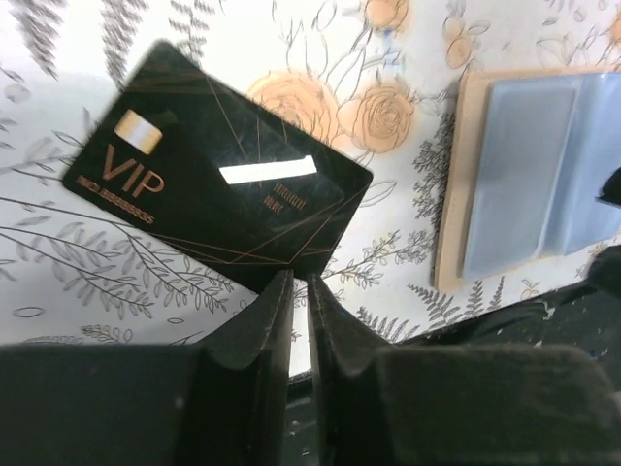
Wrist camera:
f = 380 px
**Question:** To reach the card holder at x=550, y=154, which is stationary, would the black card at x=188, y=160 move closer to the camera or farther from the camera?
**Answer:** farther

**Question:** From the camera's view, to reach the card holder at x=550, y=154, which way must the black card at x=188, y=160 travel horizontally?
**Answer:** right

